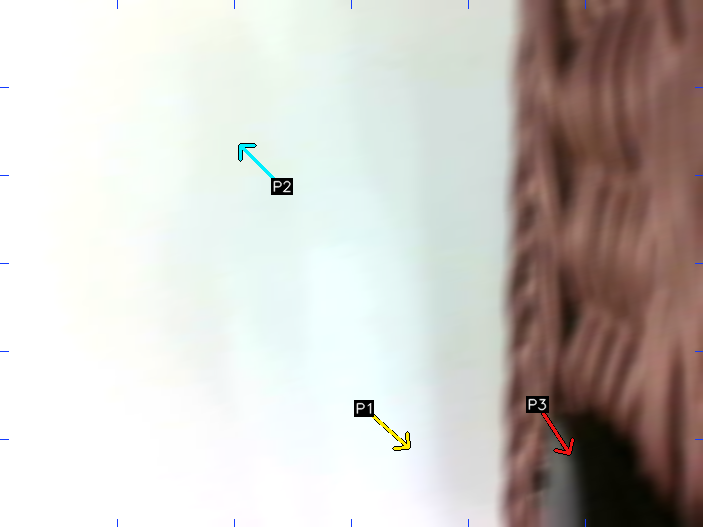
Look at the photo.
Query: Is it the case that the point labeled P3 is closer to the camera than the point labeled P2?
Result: Yes.
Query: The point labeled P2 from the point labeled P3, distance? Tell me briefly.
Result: The distance from the point labeled P2 to the point labeled P3 is 16.1 cm.
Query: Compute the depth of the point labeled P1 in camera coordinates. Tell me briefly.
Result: In camera coordinates, the point labeled P1 has a depth of 27.2 cm.
